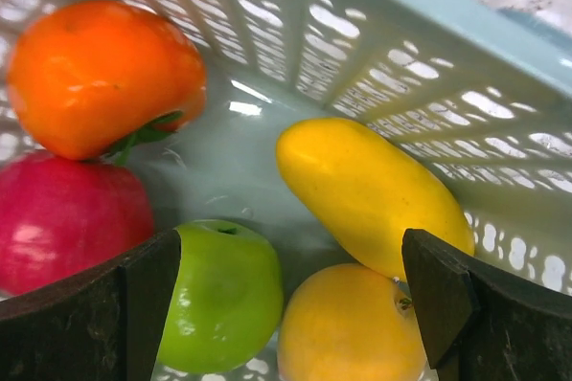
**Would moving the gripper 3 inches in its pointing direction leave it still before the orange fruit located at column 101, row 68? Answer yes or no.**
no

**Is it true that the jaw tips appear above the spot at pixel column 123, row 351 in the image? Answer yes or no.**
Yes.

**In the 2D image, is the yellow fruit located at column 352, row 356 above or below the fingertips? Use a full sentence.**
The yellow fruit located at column 352, row 356 appears below the fingertips in the 2D image.

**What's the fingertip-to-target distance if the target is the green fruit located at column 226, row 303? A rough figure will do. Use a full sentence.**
Measured from the fingertips, the green fruit located at column 226, row 303 is 2 inches away.

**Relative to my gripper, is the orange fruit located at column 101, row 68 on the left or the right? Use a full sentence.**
Relative to my fingers, the orange fruit located at column 101, row 68 is on my left.

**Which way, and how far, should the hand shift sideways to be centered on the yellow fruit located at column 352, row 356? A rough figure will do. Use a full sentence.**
Measured sideways from the fingers, the position of the yellow fruit located at column 352, row 356 is 1 inch right.

